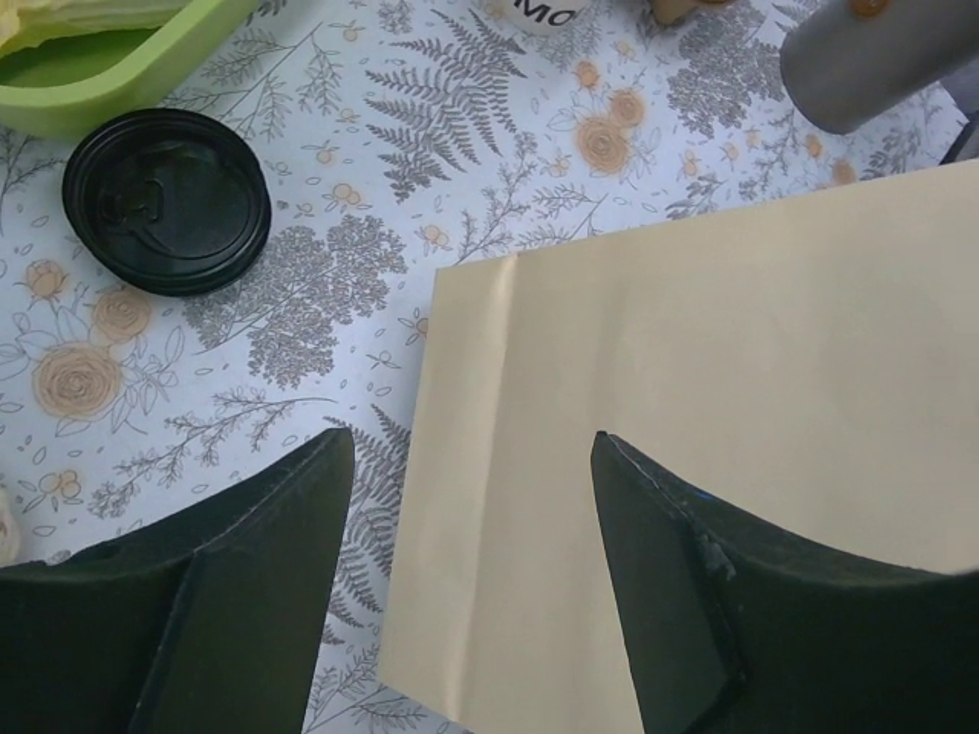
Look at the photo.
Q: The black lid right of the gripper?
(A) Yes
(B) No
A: B
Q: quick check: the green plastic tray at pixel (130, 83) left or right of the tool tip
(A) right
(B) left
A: B
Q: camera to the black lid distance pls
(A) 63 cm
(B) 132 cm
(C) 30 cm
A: C
